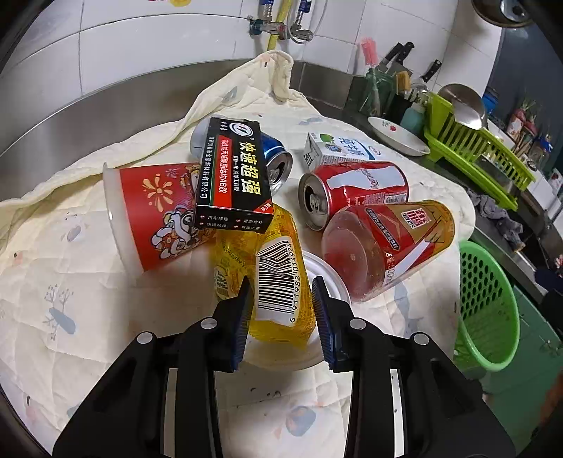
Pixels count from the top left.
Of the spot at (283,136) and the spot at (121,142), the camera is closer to the spot at (121,142).
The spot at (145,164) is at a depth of 24.0 cm.
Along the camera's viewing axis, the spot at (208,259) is 17.2 cm out.
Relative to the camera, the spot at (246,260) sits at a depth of 11.6 cm.
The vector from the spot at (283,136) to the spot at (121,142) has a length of 26.3 cm.
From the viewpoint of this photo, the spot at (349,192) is 17.2 cm away.
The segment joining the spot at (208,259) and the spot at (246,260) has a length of 7.0 cm.
